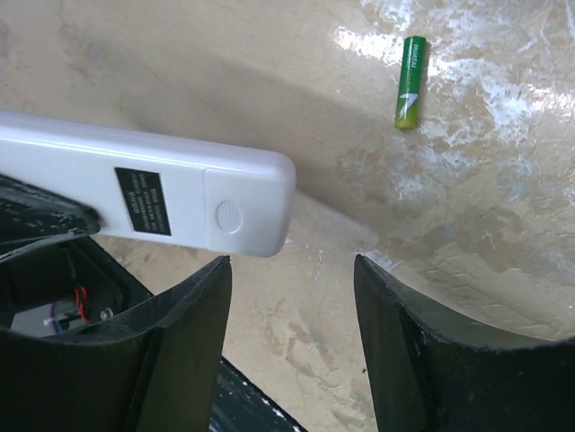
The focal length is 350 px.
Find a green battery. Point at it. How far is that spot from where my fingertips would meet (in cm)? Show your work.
Where the fingertips would meet: at (291, 264), depth ~ 14.9 cm
Green battery: at (414, 45), depth ~ 16.8 cm
Forward = object depth - fingertip depth = 16.8 - 14.9 = 1.9 cm
Right of the fingertips ~ 5.9 cm
Down from the fingertips ~ -10.2 cm
Straight-line distance = sqrt(forward**2 + right**2 + down**2) = sqrt(1.9**2 + 5.9**2 + (-10.2)**2) = 11.9 cm
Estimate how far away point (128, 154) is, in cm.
12.9
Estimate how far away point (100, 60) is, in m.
0.32
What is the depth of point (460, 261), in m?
0.18
